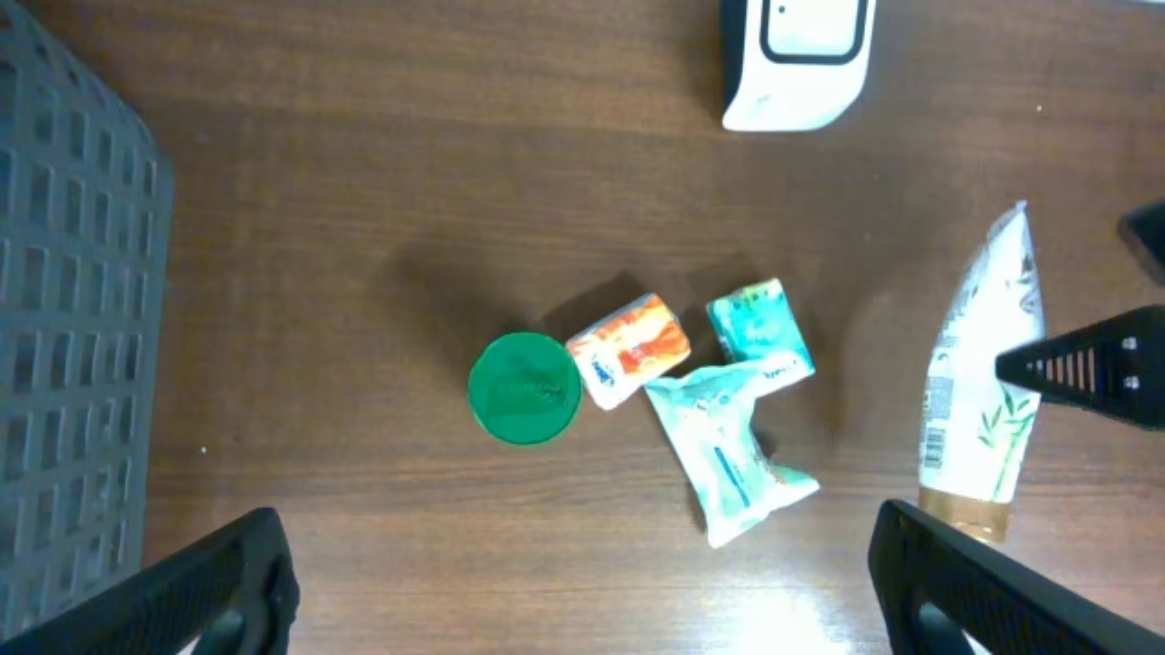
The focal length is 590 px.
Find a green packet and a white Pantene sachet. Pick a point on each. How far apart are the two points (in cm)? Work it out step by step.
Green packet: pixel (705, 401), depth ≈ 40.0 cm
White Pantene sachet: pixel (976, 408), depth ≈ 36.6 cm
Offset in the image plane ≈ 16.3 cm
Depth offset = 40.0 − 36.6 = 3.4 cm
Straight-line distance = √(offset in the image plane² + depth offset²) = √(16.3² + 3.4²) = 16.7 cm
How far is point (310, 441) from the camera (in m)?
0.402
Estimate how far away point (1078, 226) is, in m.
0.491
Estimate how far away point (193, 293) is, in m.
0.396
